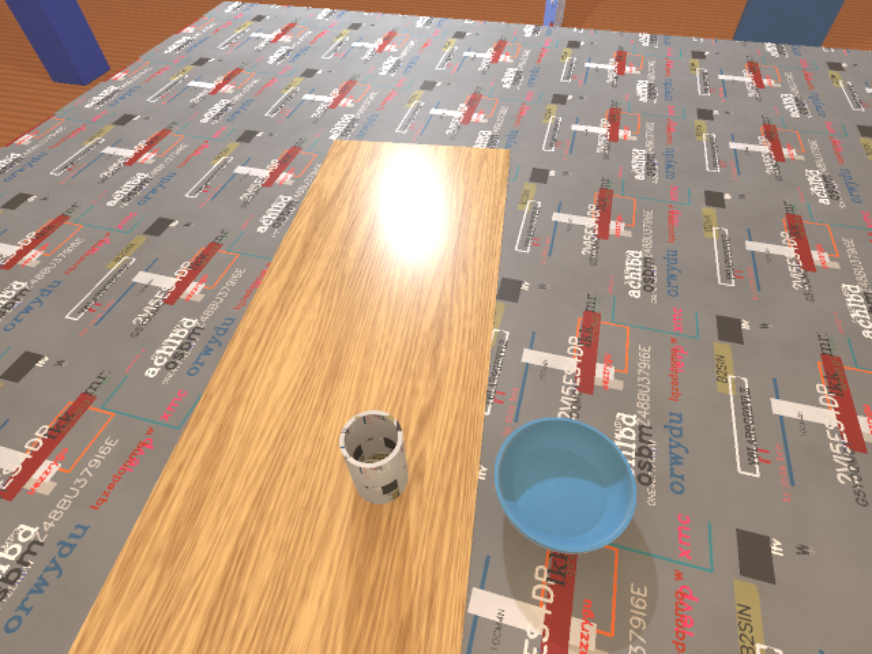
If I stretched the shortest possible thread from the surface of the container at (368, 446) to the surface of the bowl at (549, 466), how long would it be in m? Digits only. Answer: 0.05
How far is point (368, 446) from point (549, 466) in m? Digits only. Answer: 0.11
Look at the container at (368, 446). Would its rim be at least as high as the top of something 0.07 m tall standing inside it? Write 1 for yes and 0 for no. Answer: 0
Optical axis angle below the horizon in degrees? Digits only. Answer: 50
